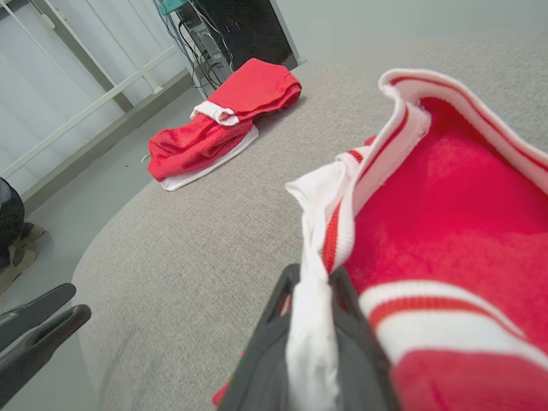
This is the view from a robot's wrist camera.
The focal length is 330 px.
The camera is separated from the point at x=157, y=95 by 2.06 m.
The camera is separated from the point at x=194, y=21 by 1.36 m.
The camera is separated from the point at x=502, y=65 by 0.24 m.
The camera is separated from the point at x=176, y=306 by 0.23 m.
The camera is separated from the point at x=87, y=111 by 1.95 m.
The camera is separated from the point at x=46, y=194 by 1.96 m.
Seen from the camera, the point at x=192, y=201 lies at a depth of 0.33 m.
